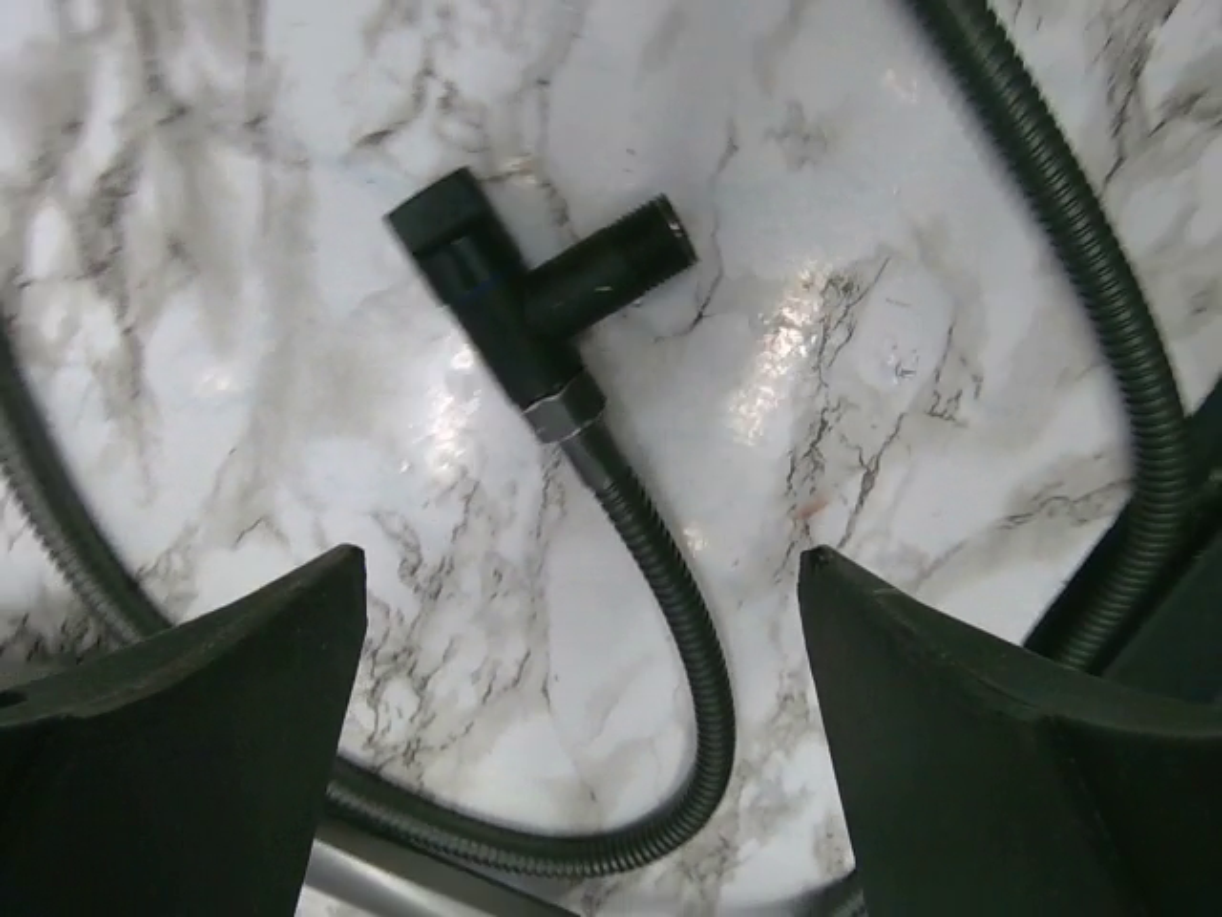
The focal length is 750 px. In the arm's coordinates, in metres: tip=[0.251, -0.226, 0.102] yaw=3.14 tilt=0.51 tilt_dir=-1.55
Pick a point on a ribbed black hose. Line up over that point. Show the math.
Ribbed black hose: pixel (363, 797)
Where the gripper would land: (596, 456)
Error right in the image ≈ -0.090 m
Error up in the image ≈ -0.141 m
Image right, in the arm's axes = (cos(yaw), sin(yaw)) = (cos(3.14), sin(3.14)) = (-1.000, 0.002)
Image up, in the arm's axes = (-sin(yaw), cos(yaw)) = (-0.002, -1.000)
Move = error right × image right + error up × image up = -0.090 × (-1.000, 0.002) + (-0.141) × (-0.002, -1.000) = (0.090, 0.141) m
Target = tip + move = (0.251, -0.226) + (0.090, 0.141) = (0.341, -0.085) m
Distance to move = √(0.090² + 0.141²) = 0.167 m
Lined up already (within 0.02 m)? 0.167 ≥ 0.02, so no
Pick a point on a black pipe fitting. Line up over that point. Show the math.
Black pipe fitting: pixel (520, 316)
Where the gripper would land: (596, 456)
Error right in the image ≈ -0.018 m
Error up in the image ≈ 0.040 m
Image right, in the arm's axes = (cos(yaw), sin(yaw)) = (cos(3.14), sin(3.14)) = (-1.000, 0.002)
Image up, in the arm's axes = (-sin(yaw), cos(yaw)) = (-0.002, -1.000)
Move = error right × image right + error up × image up = -0.018 × (-1.000, 0.002) + 0.040 × (-0.002, -1.000) = (0.018, -0.040) m
Target = tip + move = (0.251, -0.226) + (0.018, -0.040) = (0.269, -0.266) m
Distance to move = √(0.018² + (-0.040)²) = 0.044 m
Lined up already (within 0.02 m)? 0.044 ≥ 0.02, so no
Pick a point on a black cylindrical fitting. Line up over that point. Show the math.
Black cylindrical fitting: pixel (596, 277)
Where the gripper would land: (596, 456)
Error right in the image ≈ 0.001 m
Error up in the image ≈ 0.049 m
Image right, in the arm's axes = (cos(yaw), sin(yaw)) = (cos(3.14), sin(3.14)) = (-1.000, 0.002)
Image up, in the arm's axes = (-sin(yaw), cos(yaw)) = (-0.002, -1.000)
Move = error right × image right + error up × image up = 0.001 × (-1.000, 0.002) + 0.049 × (-0.002, -1.000) = (-0.001, -0.049) m
Target = tip + move = (0.251, -0.226) + (-0.001, -0.049) = (0.250, -0.275) m
Distance to move = √((-0.001)² + (-0.049)²) = 0.049 m
Lined up already (within 0.02 m)? 0.049 ≥ 0.02, so no
